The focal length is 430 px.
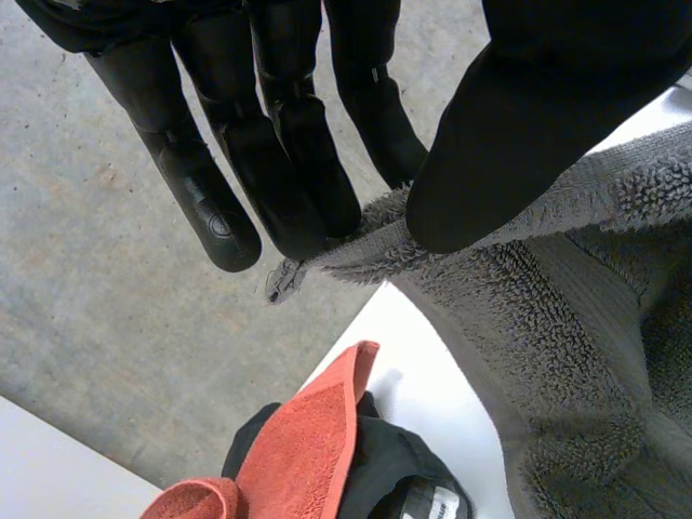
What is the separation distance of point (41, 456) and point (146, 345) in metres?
0.181

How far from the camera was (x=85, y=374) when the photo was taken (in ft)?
1.957

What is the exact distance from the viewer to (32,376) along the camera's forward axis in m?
0.581

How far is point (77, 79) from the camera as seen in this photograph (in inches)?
22.19

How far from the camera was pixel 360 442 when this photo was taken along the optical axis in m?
0.315

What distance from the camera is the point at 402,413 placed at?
38.4 cm

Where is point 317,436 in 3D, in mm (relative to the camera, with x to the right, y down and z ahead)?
(-23, 137, 334)

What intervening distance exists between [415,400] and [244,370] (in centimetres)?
34.7

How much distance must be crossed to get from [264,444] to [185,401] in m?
0.318

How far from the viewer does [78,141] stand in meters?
0.570

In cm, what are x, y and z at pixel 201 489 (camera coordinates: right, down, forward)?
(-11.5, 17.9, 33.3)

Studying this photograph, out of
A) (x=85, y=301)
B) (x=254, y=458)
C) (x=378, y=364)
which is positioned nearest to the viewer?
(x=254, y=458)

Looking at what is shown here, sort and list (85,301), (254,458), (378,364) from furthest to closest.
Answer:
(85,301) → (378,364) → (254,458)

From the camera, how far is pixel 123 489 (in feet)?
1.924

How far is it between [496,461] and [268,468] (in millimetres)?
181

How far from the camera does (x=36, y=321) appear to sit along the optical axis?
0.576 meters

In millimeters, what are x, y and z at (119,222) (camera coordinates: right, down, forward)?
(-318, -57, 590)

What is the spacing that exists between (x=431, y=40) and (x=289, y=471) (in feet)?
2.132

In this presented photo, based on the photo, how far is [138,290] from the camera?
0.603 m

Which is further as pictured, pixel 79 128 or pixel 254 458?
pixel 79 128

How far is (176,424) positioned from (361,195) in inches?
17.60

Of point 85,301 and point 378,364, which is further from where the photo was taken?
point 85,301
